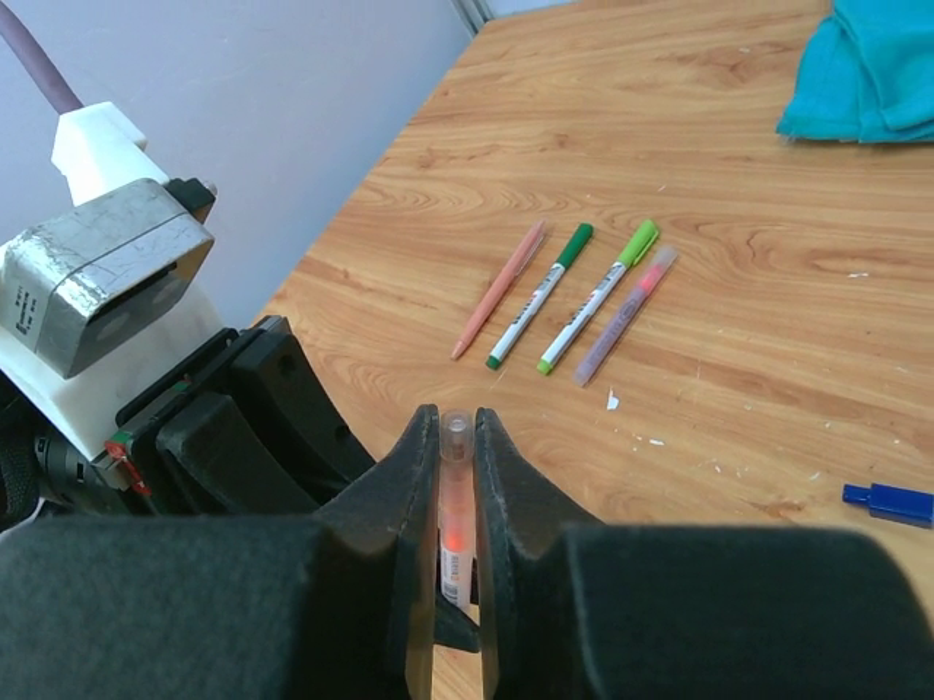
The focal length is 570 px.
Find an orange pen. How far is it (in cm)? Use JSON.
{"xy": [533, 239], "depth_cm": 48.2}
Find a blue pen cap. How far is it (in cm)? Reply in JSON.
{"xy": [907, 506], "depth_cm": 24.8}
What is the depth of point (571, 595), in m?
0.03
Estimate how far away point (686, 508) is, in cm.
30.8
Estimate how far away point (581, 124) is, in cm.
55.2
